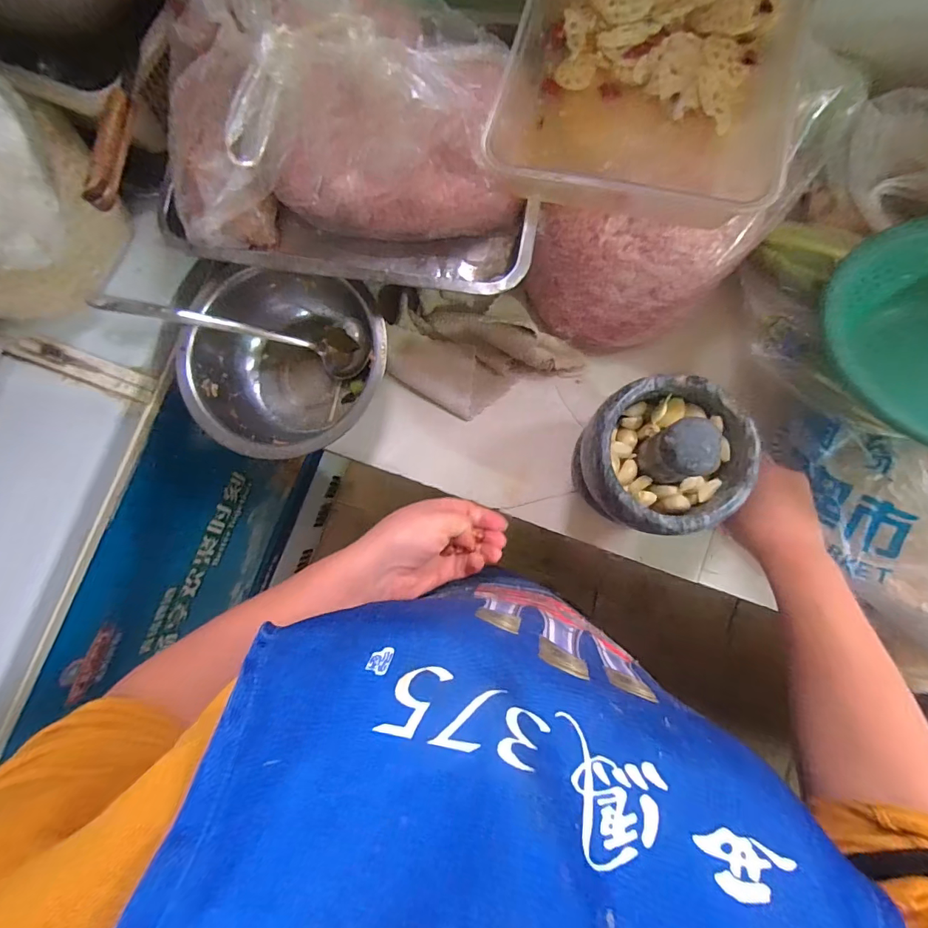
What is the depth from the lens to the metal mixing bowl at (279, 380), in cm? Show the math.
Edge pixels: (174, 361), (386, 361)
True size across the line of sight ≈ 24.5 cm
Size in pixels = 386 − 174 = 212 px
Focal length ≈ 460 px
Distance from the camera = focal length × true size / size in pixels = 460 × 24.5 / 212 = 53.2 cm
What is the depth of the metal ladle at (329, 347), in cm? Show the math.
Edge pixels: (94, 308), (365, 338)
True size across the line of sight ≈ 30.7 cm
Size in pixels = √((365 − 94)² + (338 − 308)²) = 273 px
Distance from the camera = focal length × true size / size in pixels = 460 × 30.7 / 273 = 51.7 cm
